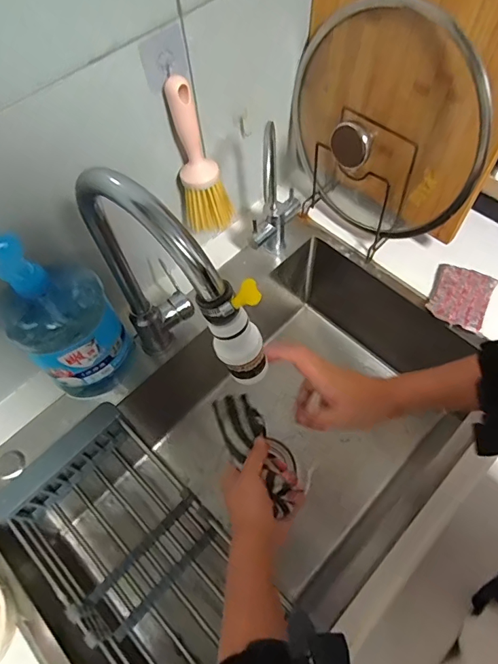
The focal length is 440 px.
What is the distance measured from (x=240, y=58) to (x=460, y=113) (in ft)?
1.080

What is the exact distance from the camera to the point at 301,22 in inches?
23.81

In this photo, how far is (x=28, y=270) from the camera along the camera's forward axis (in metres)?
0.460

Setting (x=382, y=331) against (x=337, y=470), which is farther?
(x=337, y=470)

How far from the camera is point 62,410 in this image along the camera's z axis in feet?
2.046

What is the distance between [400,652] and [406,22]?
72.6 cm

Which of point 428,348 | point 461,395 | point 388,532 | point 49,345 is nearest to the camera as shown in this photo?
point 461,395

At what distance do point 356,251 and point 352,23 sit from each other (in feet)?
1.045

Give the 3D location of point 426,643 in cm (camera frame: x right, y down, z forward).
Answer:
(20.2, 35.5, 51.0)

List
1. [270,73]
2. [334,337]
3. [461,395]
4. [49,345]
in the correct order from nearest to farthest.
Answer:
1. [461,395]
2. [49,345]
3. [270,73]
4. [334,337]

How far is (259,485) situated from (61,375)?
291 millimetres

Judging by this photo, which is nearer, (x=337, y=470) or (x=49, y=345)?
(x=49, y=345)

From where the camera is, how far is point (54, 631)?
1.682ft

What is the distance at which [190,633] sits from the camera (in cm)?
57.1

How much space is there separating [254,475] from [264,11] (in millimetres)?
607

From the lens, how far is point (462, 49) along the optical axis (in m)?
0.482

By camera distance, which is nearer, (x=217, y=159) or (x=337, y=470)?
(x=217, y=159)

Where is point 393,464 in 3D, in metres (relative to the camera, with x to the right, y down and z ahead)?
(0.298, 0.274, 0.918)

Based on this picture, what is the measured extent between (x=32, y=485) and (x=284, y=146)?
0.643 metres

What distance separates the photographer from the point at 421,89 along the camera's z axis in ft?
1.823

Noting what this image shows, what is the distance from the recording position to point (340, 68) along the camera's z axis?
1.990ft

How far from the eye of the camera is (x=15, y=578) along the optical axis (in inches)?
21.05

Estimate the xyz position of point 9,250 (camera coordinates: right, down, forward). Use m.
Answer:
(-0.238, -0.081, 0.443)
